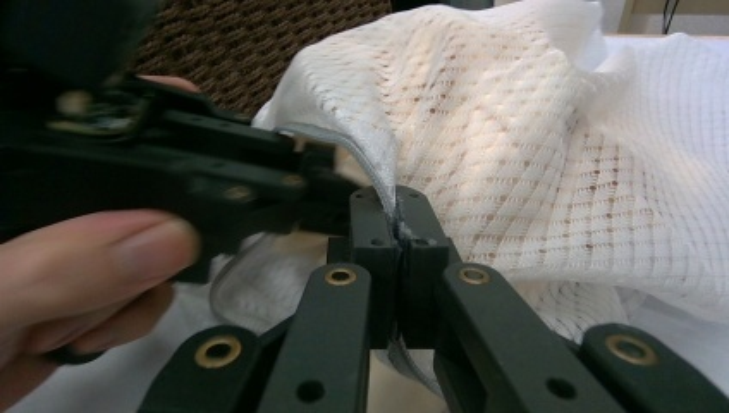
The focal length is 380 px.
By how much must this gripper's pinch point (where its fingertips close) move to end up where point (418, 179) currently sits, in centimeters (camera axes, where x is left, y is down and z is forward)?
(-1.0, -1.6, 1.5)

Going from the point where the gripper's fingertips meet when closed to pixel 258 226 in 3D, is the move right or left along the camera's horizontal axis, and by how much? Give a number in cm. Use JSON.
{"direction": "left", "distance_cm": 4.2}

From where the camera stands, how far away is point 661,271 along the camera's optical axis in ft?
0.400

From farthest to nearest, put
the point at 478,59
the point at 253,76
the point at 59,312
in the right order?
1. the point at 253,76
2. the point at 478,59
3. the point at 59,312

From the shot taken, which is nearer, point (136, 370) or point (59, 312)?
point (59, 312)

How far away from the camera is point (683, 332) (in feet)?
0.480

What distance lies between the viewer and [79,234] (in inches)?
3.52

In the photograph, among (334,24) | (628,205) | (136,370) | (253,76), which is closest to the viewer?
(628,205)

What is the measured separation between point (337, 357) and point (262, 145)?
104 millimetres

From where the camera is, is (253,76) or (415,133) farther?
(253,76)

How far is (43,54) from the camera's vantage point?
0.289ft

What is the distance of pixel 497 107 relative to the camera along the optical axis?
0.470ft

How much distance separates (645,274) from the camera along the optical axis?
0.402 ft

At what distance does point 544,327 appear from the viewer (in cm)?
5.8

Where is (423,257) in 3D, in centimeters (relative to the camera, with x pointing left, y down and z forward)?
(-1.3, 1.1, 7.9)

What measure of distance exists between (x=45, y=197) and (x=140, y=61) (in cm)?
22.2

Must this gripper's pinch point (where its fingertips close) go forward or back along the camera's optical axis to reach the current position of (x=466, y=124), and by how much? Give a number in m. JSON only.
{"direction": "forward", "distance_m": 0.031}

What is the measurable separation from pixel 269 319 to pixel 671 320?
0.164 m

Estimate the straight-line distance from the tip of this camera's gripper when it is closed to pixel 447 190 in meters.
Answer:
0.024

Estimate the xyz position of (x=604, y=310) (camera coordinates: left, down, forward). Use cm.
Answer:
(-8.4, 3.7, 13.0)

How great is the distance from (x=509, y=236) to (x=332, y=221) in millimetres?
55

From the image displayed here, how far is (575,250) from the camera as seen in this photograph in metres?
0.110

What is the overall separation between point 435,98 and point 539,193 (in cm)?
5.3

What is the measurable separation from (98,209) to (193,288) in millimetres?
130

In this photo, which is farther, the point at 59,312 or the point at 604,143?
the point at 604,143

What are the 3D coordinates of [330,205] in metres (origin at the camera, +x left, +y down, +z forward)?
(0.011, 0.000, 0.122)

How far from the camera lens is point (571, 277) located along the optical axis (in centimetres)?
11.1
